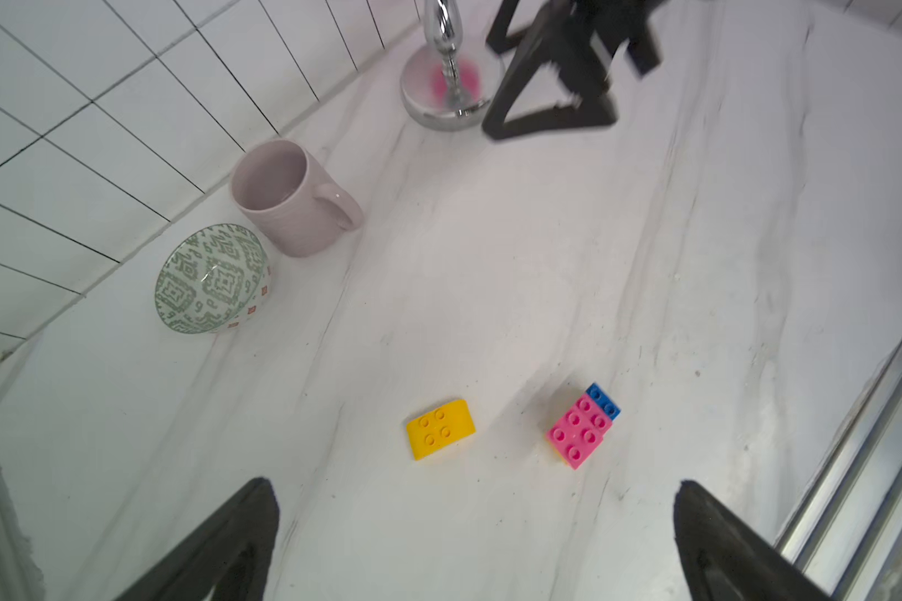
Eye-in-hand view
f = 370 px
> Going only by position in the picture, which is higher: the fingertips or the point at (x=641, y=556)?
The fingertips.
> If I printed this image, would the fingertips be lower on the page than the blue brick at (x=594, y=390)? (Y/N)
Y.
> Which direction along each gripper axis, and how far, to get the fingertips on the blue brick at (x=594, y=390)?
10.0cm right, 13.1cm down and 18.6cm forward.
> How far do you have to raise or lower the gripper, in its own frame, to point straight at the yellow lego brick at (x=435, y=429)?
18.1cm down.
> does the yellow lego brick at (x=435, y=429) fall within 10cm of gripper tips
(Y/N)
N.
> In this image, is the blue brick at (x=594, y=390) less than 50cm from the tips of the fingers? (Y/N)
Y.
